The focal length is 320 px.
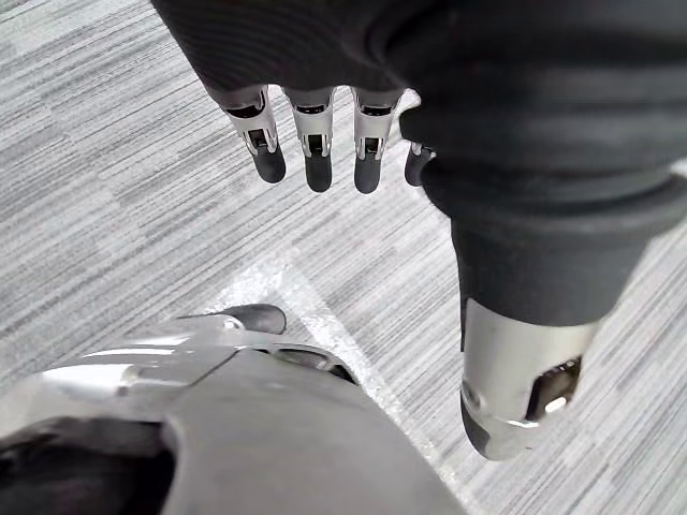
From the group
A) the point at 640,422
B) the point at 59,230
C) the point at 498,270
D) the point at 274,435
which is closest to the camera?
the point at 498,270

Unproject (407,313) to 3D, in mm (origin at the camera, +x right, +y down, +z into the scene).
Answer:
(100, 88, 597)

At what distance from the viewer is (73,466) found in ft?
0.290

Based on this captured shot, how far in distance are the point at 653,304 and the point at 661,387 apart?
7.18 inches

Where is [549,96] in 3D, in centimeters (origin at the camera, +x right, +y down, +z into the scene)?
(2.8, -2.5, 4.7)

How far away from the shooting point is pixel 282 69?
86 mm

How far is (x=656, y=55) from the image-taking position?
0.146 feet

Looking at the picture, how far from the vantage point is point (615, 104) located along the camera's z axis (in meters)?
0.046

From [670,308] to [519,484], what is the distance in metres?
0.527

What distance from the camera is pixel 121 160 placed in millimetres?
529

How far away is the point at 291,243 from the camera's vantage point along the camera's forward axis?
56.7 cm

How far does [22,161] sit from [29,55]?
7.27 inches

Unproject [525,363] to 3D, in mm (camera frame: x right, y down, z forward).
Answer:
(41, 23, 78)

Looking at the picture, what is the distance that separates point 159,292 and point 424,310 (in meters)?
0.452

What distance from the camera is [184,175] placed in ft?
1.784

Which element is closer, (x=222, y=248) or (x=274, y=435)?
(x=274, y=435)

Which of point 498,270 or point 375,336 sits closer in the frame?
point 498,270

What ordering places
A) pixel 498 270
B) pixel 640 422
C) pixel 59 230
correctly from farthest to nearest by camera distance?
pixel 640 422
pixel 59 230
pixel 498 270

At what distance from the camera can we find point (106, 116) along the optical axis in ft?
1.748

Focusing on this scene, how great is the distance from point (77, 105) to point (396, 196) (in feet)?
1.825

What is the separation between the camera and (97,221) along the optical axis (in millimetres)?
513

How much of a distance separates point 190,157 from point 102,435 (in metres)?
0.545

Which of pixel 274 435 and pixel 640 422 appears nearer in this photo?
pixel 274 435
